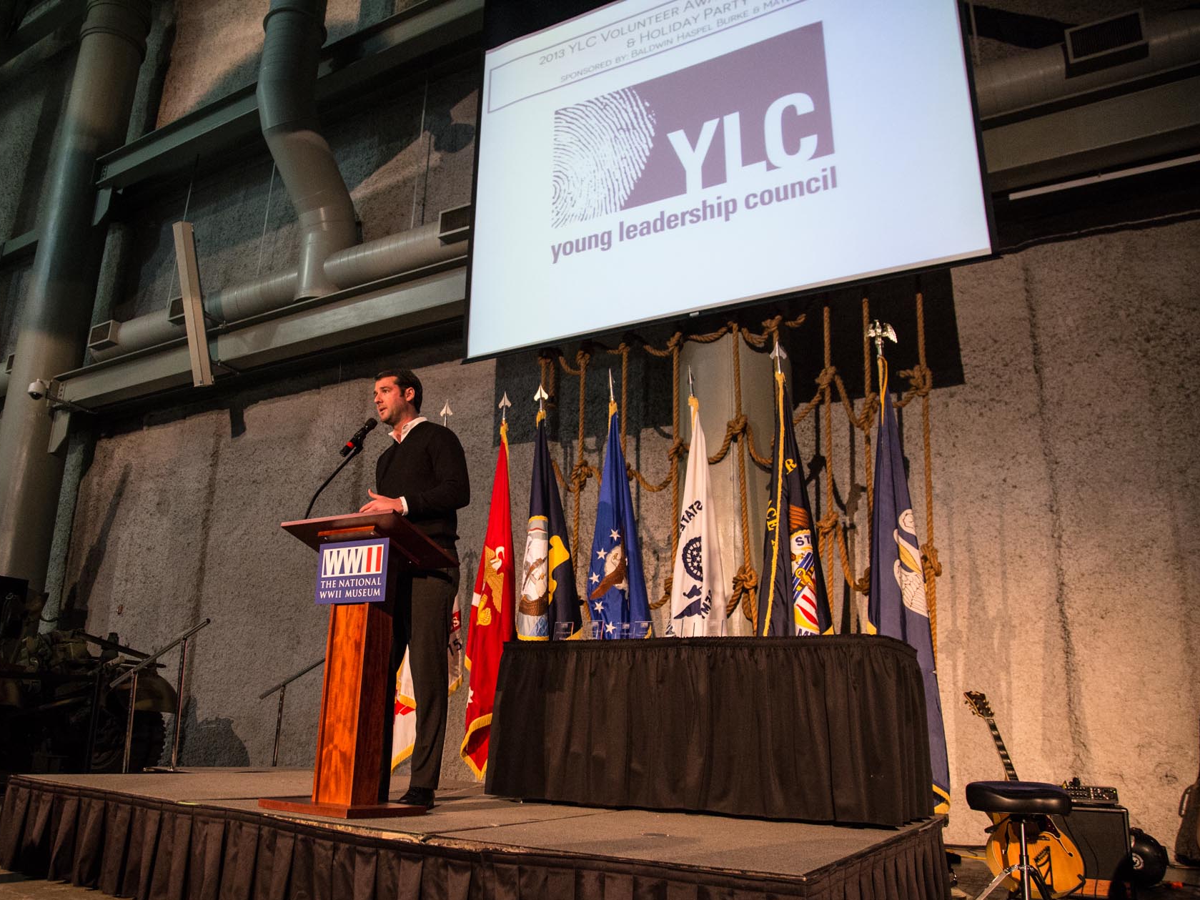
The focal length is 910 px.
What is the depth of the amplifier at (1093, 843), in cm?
282.6
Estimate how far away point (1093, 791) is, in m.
2.984
